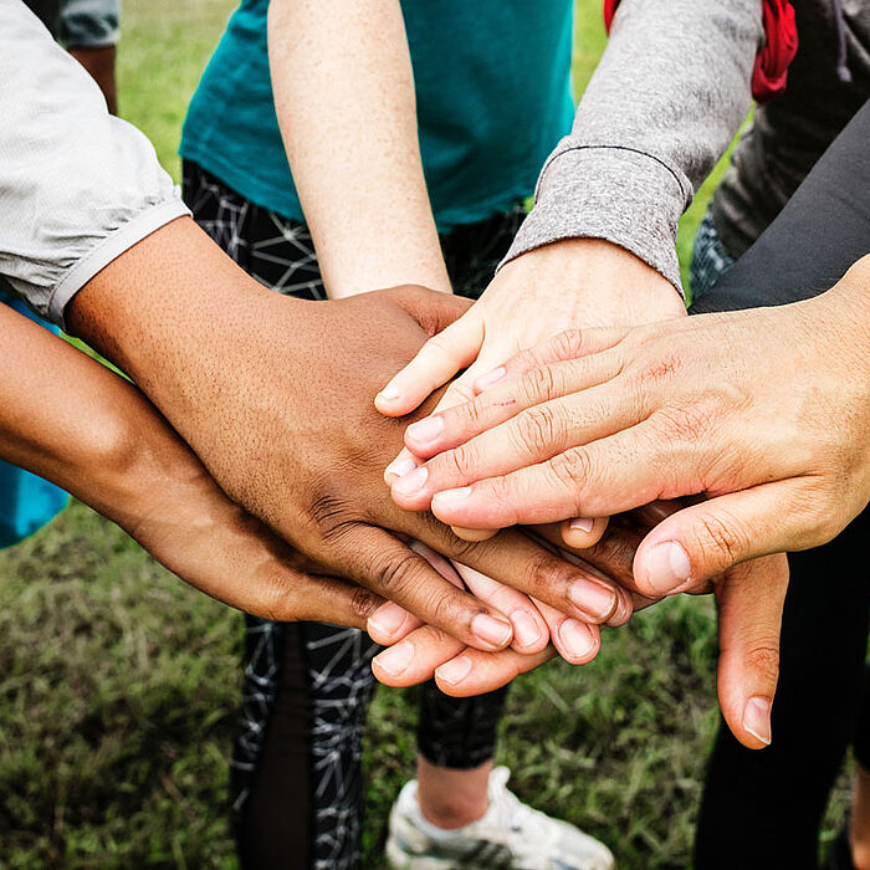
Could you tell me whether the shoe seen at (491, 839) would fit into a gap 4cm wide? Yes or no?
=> no
